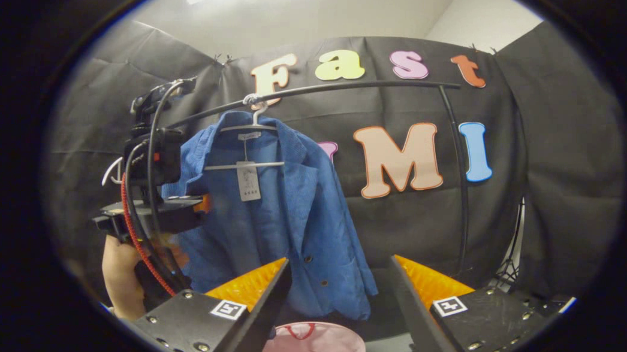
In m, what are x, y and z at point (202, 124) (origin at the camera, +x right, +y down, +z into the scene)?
(-0.513, -0.266, 0.742)

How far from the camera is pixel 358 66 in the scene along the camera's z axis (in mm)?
771

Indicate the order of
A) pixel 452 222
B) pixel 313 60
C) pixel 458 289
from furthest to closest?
pixel 313 60
pixel 452 222
pixel 458 289

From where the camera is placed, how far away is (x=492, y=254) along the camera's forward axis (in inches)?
22.14

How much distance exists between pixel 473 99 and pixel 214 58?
1.51 meters

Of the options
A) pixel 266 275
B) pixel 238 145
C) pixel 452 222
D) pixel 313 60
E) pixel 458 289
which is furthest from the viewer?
pixel 313 60

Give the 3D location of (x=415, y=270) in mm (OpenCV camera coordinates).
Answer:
(69, 76, 104)

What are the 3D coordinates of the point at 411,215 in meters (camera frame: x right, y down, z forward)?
(0.384, 0.177, 0.672)

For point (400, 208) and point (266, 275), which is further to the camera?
point (400, 208)

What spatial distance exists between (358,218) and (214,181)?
559 mm

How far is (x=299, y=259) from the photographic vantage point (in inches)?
16.65

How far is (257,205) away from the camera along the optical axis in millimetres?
398

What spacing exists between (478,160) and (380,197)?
0.52 m

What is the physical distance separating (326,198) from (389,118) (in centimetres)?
51.5

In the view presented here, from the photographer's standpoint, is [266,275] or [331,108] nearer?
[266,275]

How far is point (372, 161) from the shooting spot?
0.71m

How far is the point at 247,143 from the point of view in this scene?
1.300 feet

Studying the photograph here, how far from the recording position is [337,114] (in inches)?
29.99

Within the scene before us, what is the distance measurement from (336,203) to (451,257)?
2.183 ft

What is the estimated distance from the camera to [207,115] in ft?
1.36

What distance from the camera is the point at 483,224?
59.4cm

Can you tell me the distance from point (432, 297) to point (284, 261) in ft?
0.37

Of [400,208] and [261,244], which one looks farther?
[400,208]
